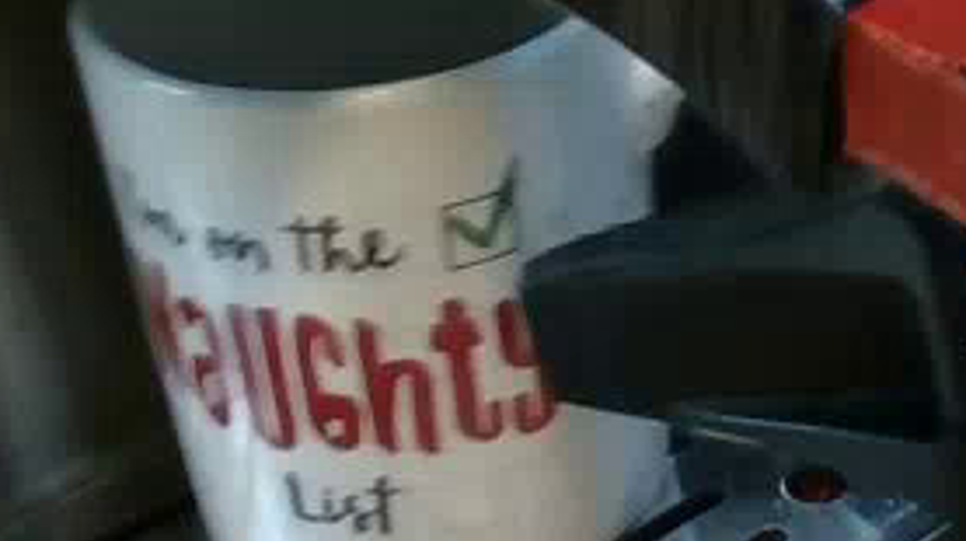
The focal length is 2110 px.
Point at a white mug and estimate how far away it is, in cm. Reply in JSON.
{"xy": [343, 123], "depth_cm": 28.0}
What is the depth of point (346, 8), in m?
0.301
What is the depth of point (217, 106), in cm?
27.9
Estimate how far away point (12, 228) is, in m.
0.337
